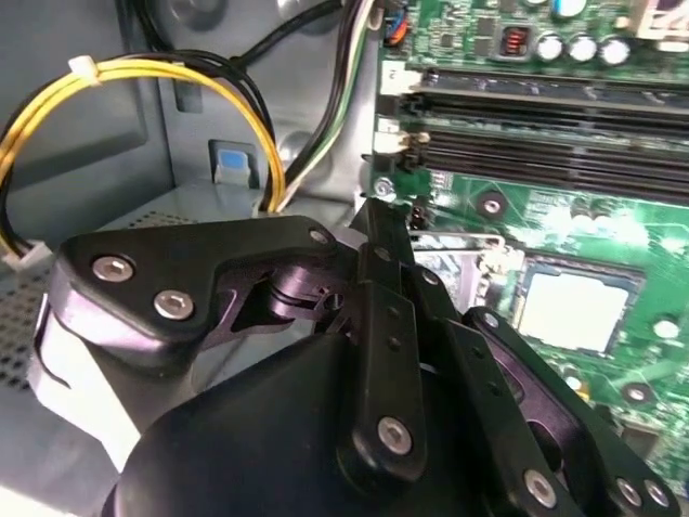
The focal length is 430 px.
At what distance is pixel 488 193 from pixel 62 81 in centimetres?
14.2

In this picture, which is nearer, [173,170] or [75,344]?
[75,344]

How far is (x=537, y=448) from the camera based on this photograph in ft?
0.244

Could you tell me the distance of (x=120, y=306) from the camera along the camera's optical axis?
66 millimetres

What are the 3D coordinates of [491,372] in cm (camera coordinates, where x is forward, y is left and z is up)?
(9.0, -3.1, -2.4)

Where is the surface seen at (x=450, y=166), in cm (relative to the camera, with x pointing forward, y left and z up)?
(16.1, -4.0, 3.5)

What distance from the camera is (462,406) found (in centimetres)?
8.2

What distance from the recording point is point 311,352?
82 millimetres

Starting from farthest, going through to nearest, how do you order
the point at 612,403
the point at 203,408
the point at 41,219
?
1. the point at 612,403
2. the point at 41,219
3. the point at 203,408

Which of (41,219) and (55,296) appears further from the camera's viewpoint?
(41,219)

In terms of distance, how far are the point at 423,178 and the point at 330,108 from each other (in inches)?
1.78

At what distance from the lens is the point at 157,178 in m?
0.217

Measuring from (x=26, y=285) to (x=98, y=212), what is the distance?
0.210 ft

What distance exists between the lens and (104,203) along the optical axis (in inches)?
7.52

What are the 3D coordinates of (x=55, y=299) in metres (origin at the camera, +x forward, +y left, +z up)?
(0.068, 0.046, -0.007)

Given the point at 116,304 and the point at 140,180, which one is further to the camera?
the point at 140,180

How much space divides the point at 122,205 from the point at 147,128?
0.039m

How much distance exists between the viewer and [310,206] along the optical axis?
0.194 m

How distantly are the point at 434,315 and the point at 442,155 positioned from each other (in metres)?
0.075

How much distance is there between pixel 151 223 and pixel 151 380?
121mm

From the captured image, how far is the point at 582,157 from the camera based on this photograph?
0.146 meters

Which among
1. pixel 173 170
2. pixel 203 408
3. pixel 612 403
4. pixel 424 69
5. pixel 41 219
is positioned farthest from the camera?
pixel 173 170

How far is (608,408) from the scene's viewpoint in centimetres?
19.4
